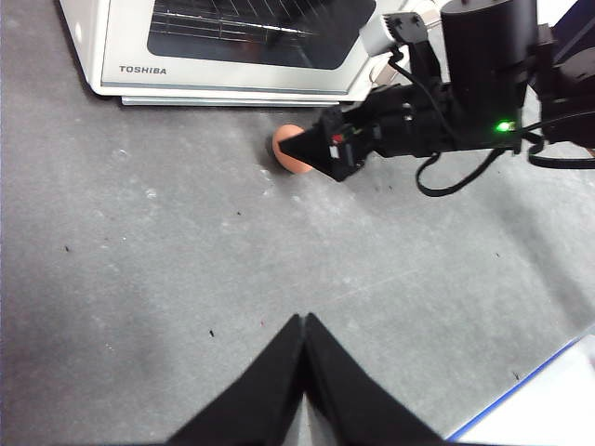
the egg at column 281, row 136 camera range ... 45.4 cm.
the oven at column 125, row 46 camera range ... 35.3 cm.
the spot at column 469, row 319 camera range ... 46.2 cm.
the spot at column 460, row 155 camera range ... 66.1 cm.
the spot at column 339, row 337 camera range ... 37.8 cm.
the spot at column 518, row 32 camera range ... 29.3 cm.
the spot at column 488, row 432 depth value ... 38.8 cm.
